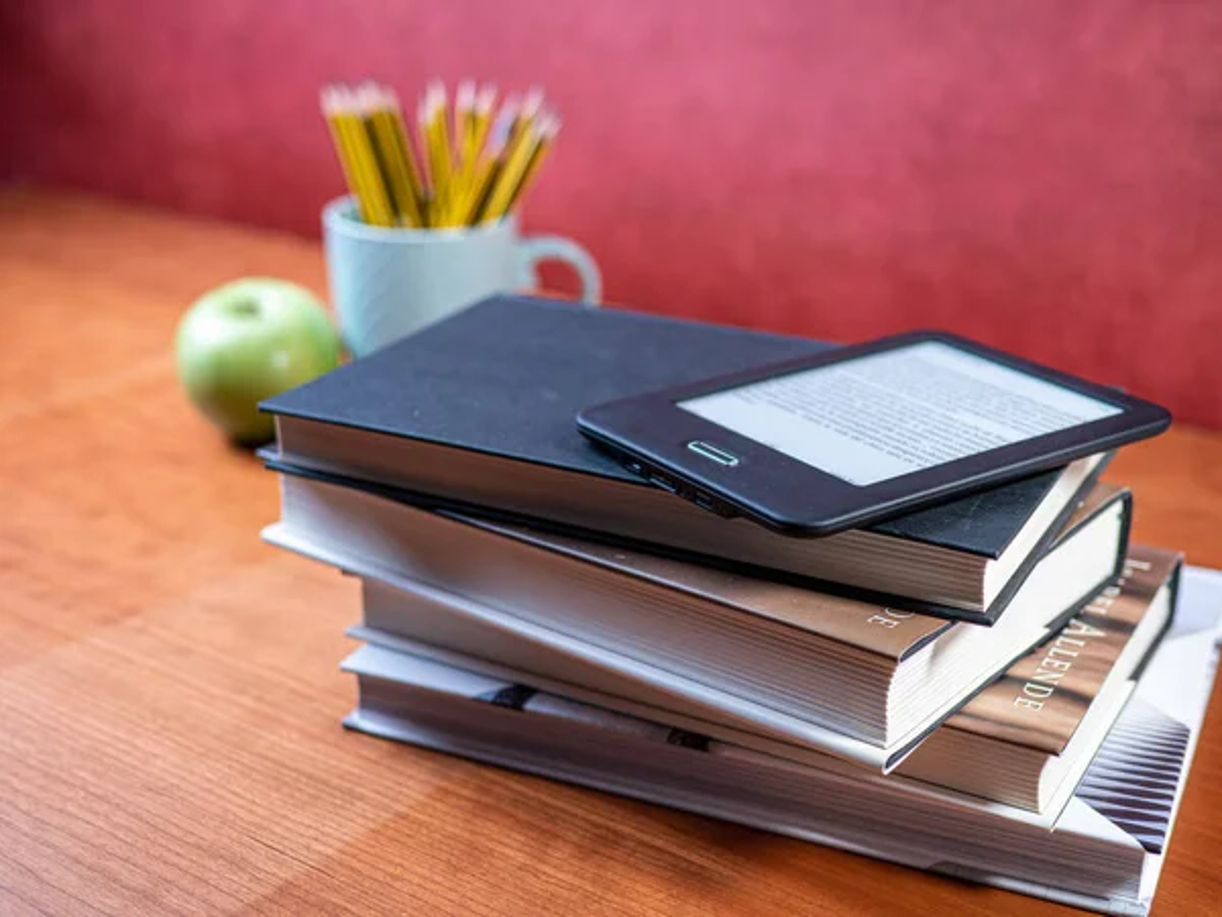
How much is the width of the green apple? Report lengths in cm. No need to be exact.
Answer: 6
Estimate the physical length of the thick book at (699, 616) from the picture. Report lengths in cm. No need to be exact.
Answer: 22
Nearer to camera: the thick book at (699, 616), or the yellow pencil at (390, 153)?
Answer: thick book
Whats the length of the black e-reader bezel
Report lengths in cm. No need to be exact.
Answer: 16
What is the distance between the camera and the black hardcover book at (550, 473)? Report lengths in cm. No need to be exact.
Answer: 61
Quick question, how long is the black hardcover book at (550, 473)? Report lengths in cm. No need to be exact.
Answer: 26
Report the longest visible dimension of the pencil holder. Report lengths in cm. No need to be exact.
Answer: 11
